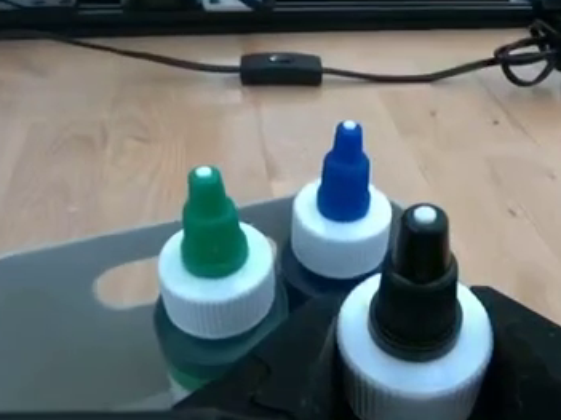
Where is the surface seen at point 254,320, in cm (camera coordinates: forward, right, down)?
(12.7, -0.6, 2.7)

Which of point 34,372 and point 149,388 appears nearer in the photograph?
point 34,372

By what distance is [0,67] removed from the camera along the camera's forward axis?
409mm

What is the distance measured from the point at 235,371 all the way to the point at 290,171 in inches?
9.71

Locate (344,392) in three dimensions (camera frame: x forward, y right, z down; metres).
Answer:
(0.091, 0.012, 0.032)

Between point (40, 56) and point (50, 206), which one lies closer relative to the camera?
point (50, 206)

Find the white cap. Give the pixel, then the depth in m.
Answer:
(401, 398), 0.080 m

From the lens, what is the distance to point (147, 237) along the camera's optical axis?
16.5 cm

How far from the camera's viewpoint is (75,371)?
18.7 centimetres

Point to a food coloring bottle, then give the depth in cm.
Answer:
(413,328), 8.0 cm

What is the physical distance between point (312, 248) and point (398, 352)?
0.170 ft

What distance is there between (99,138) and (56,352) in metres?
0.19

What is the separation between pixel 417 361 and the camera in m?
0.08

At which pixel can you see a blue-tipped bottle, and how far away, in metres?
[342, 216], 0.130 metres

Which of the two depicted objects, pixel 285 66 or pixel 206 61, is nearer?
pixel 285 66

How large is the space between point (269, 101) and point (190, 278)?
27.0cm

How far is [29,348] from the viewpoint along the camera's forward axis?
0.17m

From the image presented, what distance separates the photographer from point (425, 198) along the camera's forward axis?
293 millimetres

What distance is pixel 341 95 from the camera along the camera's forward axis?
15.03 inches

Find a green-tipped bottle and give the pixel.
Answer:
[213, 254]

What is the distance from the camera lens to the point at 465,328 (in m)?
0.09
